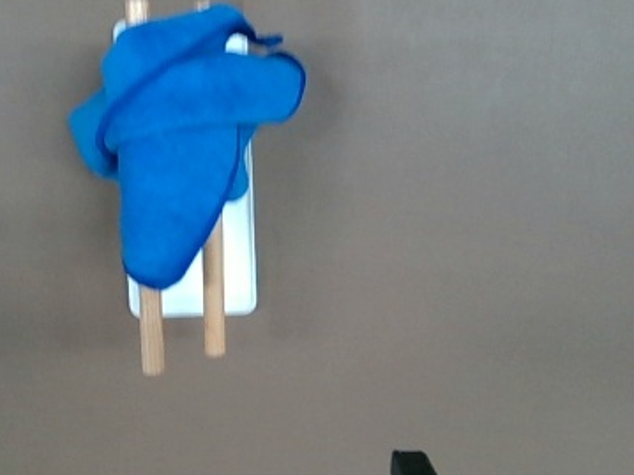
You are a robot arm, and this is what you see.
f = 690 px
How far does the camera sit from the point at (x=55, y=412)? roughly 22.6 in
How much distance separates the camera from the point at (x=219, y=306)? roughly 18.6 in
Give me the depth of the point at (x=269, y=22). roughly 21.2 in
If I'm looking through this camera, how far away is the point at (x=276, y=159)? roughly 22.1 in
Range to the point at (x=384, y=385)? roughly 24.0 in
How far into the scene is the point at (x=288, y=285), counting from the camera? roughly 22.9 in
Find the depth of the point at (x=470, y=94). roughly 22.5 in
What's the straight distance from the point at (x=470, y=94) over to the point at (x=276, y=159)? roughly 6.6 in
